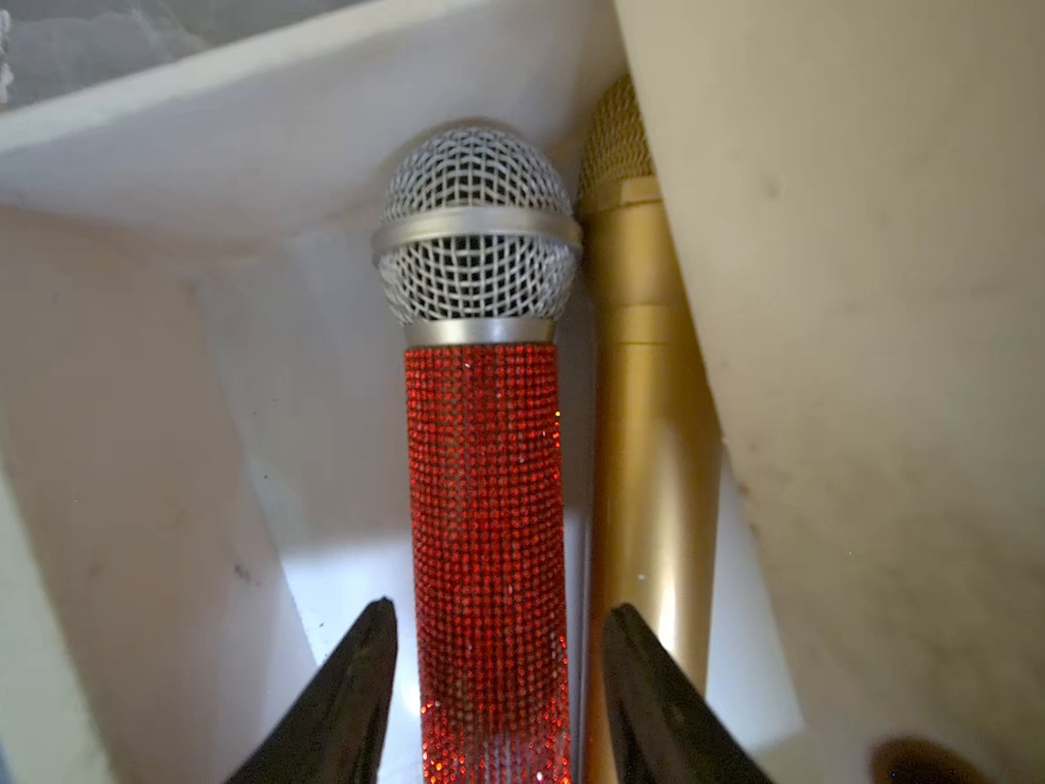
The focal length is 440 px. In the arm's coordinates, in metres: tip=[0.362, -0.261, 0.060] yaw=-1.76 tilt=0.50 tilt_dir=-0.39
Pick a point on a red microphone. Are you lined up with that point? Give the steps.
Red microphone: pixel (487, 510)
Going straight down, the gripper lands at: (493, 628)
Gap right in the image ≈ -0.002 m
Gap up in the image ≈ 0.025 m
Image right, in the arm's axes = (cos(yaw), sin(yaw)) = (cos(-1.76), sin(-1.76)) = (-0.188, -0.982)
Image up, in the arm's axes = (-sin(yaw), cos(yaw)) = (0.982, -0.188)
Move = gap right · image right + gap up · image up = -0.002 · (-0.188, -0.982) + 0.025 · (0.982, -0.188) = (0.025, -0.003) m
Target = tip + move = (0.362, -0.261) + (0.025, -0.003) = (0.387, -0.264) m
Length of the move = √(0.025² + (-0.003)²) = 0.025 m
Lined up (within 0.02 m)? 0.025 ≥ 0.02, so no
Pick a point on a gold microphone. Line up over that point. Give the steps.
Gold microphone: pixel (643, 408)
Going straight down, the gripper lands at: (493, 628)
Gap right in the image ≈ 0.037 m
Gap up in the image ≈ 0.044 m
Image right, in the arm's axes = (cos(yaw), sin(yaw)) = (cos(-1.76), sin(-1.76)) = (-0.188, -0.982)
Image up, in the arm's axes = (-sin(yaw), cos(yaw)) = (0.982, -0.188)
Move = gap right · image right + gap up · image up = 0.037 · (-0.188, -0.982) + 0.044 · (0.982, -0.188) = (0.036, -0.045) m
Target = tip + move = (0.362, -0.261) + (0.036, -0.045) = (0.398, -0.306) m
Length of the move = √(0.036² + (-0.045)²) = 0.058 m
Lined up to begin with (within 0.02 m)? 0.058 ≥ 0.02, so no
